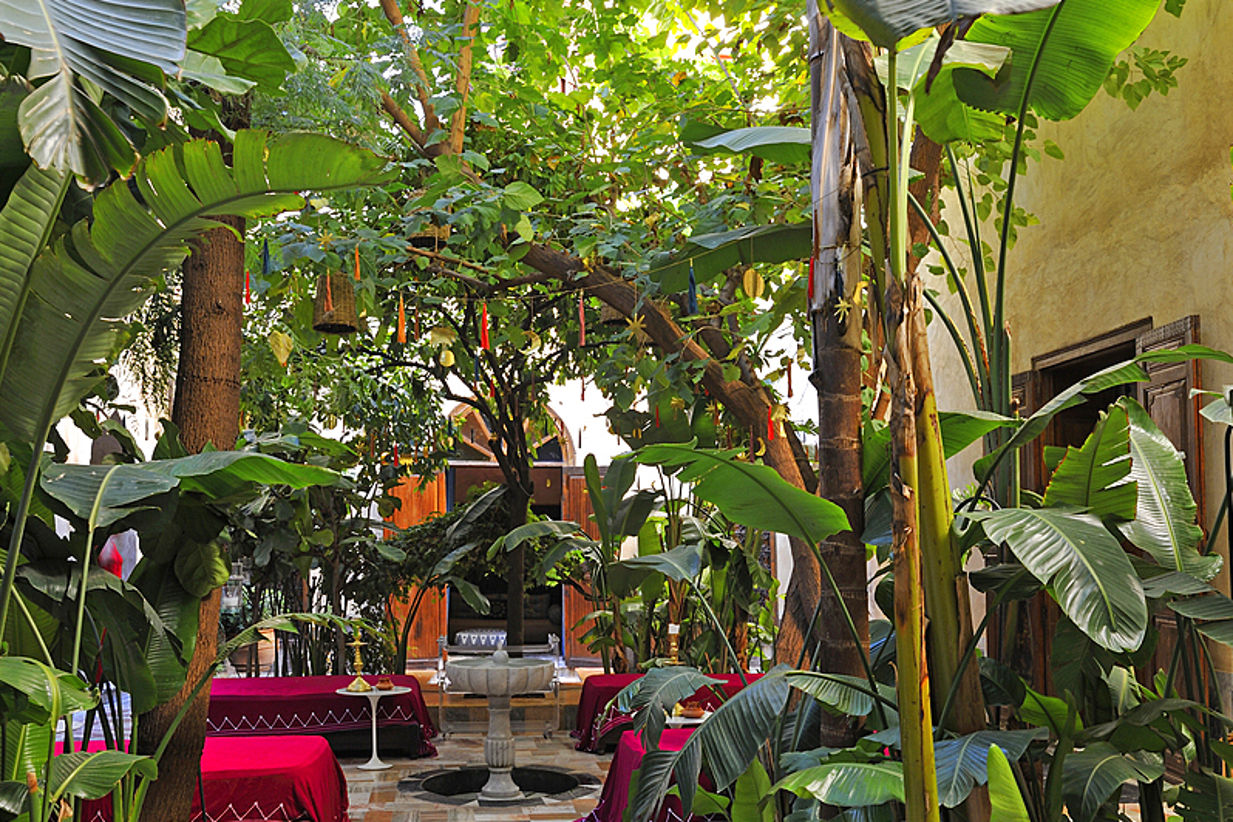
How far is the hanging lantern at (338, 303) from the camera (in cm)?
562.9
